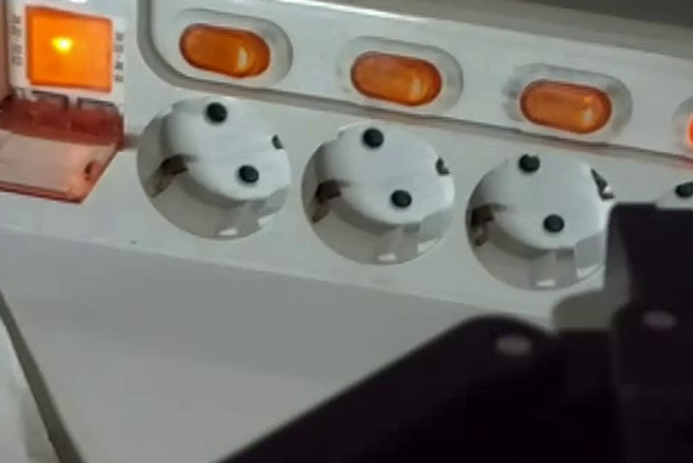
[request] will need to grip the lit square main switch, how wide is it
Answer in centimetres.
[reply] 2.3 centimetres
